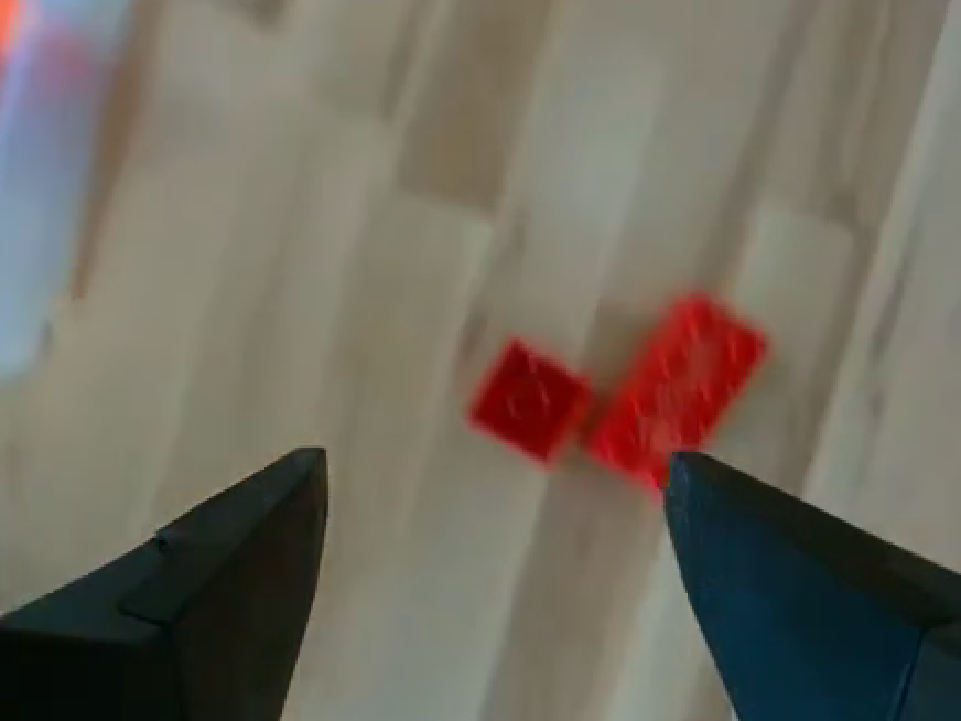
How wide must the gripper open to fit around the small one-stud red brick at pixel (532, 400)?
1.3 inches
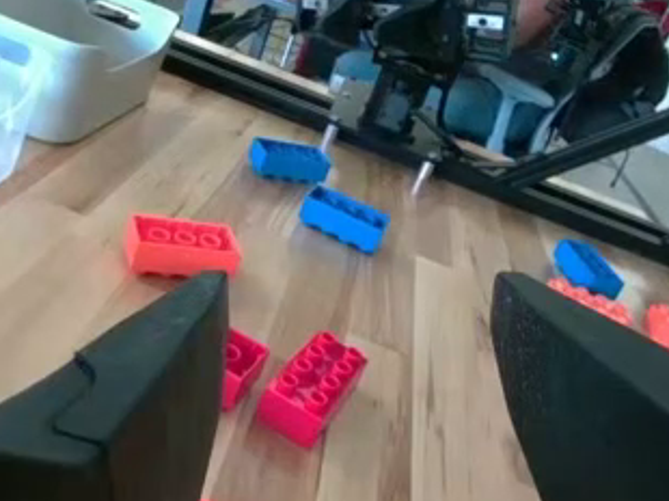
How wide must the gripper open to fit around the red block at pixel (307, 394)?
1.3 inches
